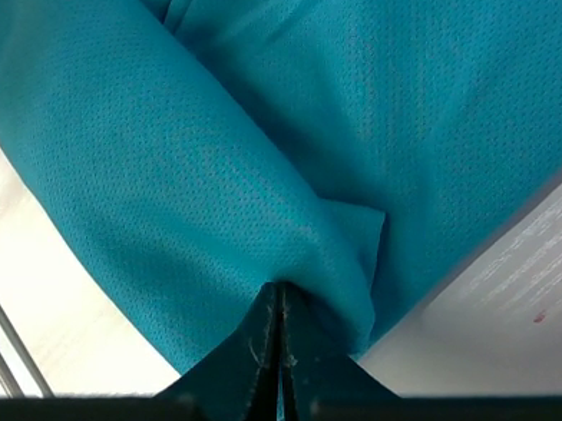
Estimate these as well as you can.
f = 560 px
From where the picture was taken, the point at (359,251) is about 0.141 m away.
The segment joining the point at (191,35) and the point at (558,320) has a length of 0.123 m.
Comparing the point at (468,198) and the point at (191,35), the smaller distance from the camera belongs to the point at (468,198).
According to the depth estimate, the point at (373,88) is 0.137 m from the camera.
